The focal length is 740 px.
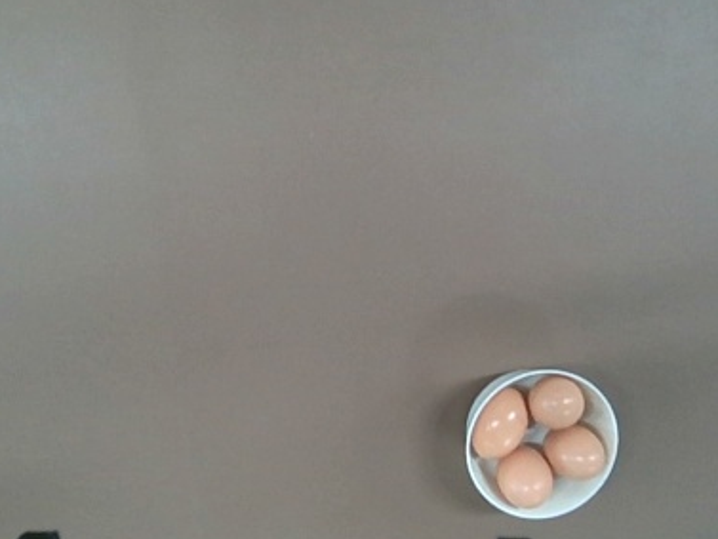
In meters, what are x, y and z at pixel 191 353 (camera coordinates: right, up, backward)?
(-0.131, -0.065, -0.570)

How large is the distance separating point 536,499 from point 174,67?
0.424 meters

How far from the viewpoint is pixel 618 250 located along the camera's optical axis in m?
0.596

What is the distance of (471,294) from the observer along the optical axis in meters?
0.588

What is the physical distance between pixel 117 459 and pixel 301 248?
0.733 ft

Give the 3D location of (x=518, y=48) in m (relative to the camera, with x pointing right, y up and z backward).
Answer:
(0.121, 0.168, -0.566)

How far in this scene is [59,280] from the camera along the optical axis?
553 mm

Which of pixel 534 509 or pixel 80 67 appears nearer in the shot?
pixel 80 67

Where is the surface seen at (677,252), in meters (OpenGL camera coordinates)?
(0.256, 0.014, -0.601)

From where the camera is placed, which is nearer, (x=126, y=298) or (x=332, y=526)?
(x=126, y=298)

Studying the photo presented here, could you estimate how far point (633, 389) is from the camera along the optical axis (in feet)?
2.009

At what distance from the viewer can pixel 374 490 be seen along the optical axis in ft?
1.971

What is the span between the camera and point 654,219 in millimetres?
596

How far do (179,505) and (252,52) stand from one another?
0.360m

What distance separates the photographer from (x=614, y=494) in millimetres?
623

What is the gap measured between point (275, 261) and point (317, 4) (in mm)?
194

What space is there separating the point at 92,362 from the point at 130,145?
0.170m

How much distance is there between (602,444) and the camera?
22.69 inches

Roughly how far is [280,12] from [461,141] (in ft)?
0.546

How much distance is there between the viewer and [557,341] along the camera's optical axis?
1.968 ft
